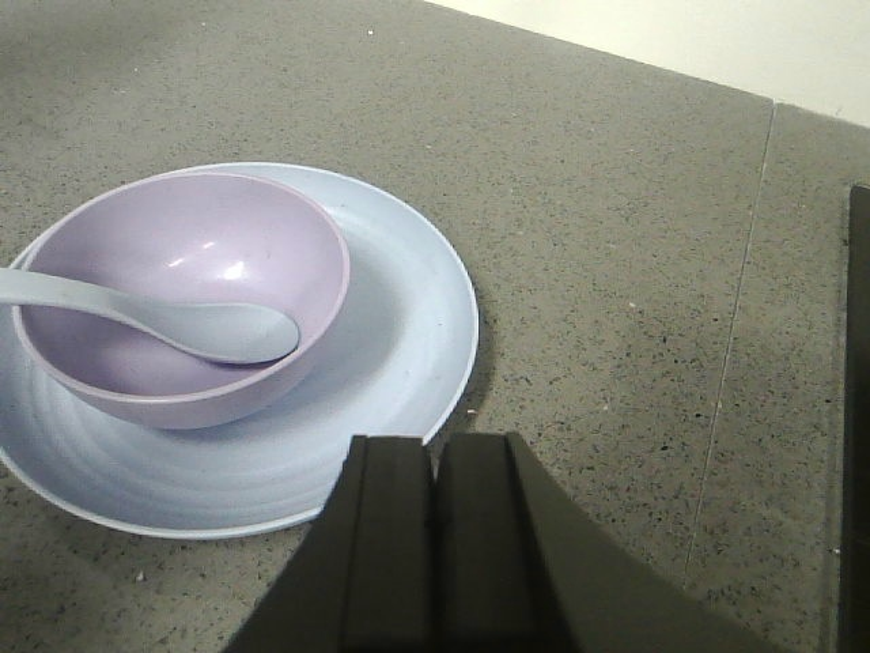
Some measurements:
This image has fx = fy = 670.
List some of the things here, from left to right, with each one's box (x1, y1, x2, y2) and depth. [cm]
- light blue plate: [0, 163, 478, 539]; 33.3 cm
- light blue spoon: [0, 268, 300, 365]; 32.0 cm
- pink bowl: [14, 171, 349, 429]; 33.7 cm

